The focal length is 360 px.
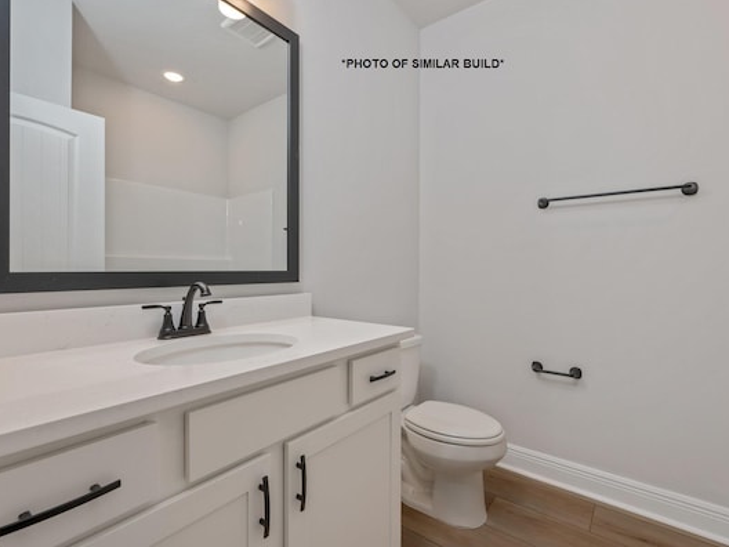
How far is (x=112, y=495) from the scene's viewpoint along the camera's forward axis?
538 millimetres

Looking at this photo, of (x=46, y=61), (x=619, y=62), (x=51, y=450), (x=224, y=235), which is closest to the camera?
(x=51, y=450)

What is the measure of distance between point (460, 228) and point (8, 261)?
1.78 meters

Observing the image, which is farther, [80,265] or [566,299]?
[566,299]

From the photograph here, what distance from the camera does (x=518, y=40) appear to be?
1774 mm

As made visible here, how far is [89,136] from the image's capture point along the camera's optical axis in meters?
0.97

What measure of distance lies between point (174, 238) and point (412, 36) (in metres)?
1.82

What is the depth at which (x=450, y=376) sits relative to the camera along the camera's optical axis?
201 centimetres

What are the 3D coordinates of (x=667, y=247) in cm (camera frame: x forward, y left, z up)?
(139, -123, 10)

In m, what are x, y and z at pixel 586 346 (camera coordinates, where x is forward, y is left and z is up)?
(1.59, -1.01, -0.33)

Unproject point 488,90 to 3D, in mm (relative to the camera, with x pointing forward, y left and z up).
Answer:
(1883, -670, 985)

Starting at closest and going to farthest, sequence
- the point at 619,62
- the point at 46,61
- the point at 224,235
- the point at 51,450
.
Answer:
the point at 51,450 < the point at 46,61 < the point at 224,235 < the point at 619,62

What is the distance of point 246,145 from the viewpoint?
1.33 metres

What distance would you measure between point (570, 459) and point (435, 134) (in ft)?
5.96

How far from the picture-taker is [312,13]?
59.5 inches

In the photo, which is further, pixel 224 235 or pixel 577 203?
pixel 577 203

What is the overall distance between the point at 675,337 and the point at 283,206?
5.39 ft

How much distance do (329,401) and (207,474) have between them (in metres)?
0.30

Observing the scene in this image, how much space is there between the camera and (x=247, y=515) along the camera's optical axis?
717mm

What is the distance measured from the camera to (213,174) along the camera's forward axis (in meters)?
1.24

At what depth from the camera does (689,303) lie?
1.36 m

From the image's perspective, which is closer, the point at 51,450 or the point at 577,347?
the point at 51,450

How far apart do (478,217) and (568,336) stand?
2.43ft
